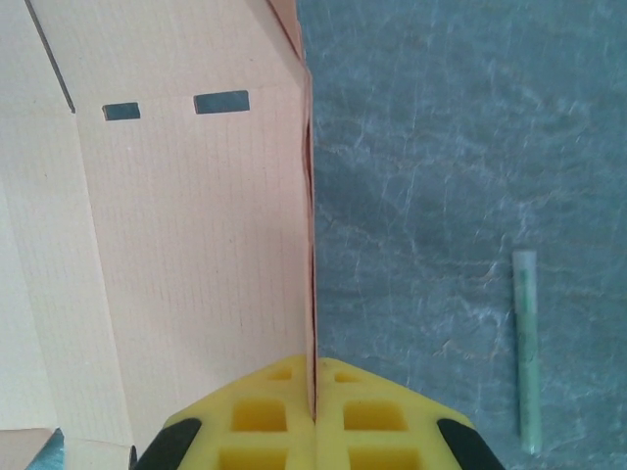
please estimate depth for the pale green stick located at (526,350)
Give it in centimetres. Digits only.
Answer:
22.9
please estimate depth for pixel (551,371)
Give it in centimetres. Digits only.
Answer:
23.9
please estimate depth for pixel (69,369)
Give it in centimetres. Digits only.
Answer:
16.8
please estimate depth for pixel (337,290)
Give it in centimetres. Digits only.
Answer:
22.5
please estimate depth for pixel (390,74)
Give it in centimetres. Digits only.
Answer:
24.5
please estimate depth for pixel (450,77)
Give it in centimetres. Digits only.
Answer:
25.1
